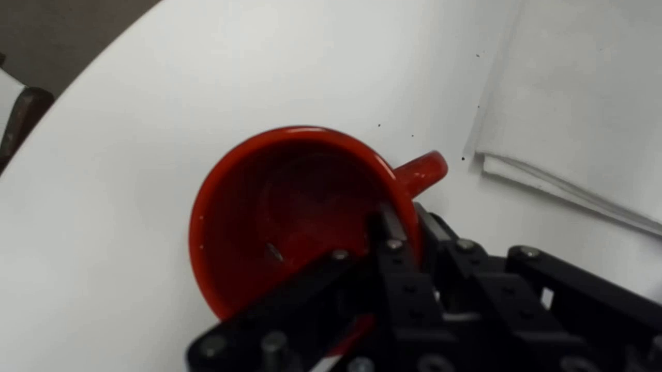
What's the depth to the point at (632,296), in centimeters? 10.3 centimeters
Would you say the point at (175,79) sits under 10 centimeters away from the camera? no
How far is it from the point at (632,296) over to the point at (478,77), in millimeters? 164 millimeters
